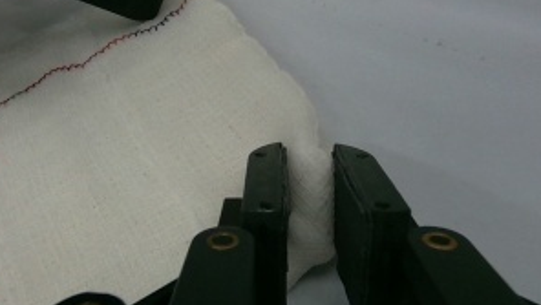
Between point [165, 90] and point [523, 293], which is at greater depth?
point [165, 90]

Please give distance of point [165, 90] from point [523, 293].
4.6 in

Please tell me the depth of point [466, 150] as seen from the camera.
4.6 in

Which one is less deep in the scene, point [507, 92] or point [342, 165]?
point [342, 165]

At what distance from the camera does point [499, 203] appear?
4.3 in

